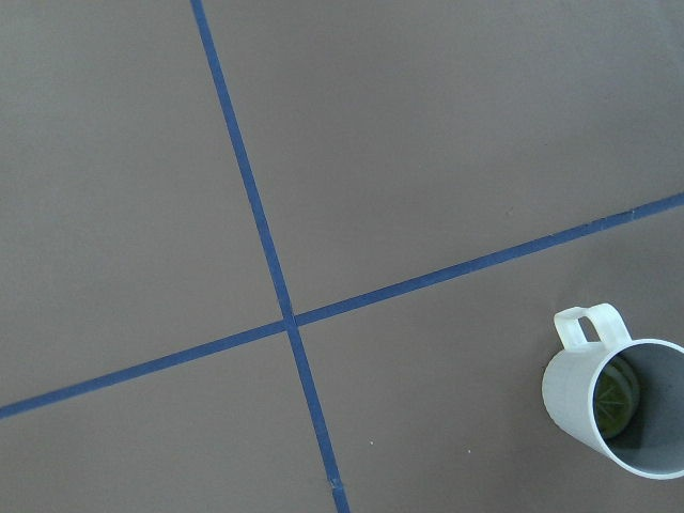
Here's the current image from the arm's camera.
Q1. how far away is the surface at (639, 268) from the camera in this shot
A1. 42 cm

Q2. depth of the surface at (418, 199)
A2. 43 cm

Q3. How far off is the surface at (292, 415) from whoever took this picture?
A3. 41 cm

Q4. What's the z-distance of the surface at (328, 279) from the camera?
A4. 43 cm

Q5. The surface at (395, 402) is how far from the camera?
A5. 41 cm

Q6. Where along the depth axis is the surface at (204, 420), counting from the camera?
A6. 41 cm

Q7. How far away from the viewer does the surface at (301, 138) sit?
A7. 45 cm

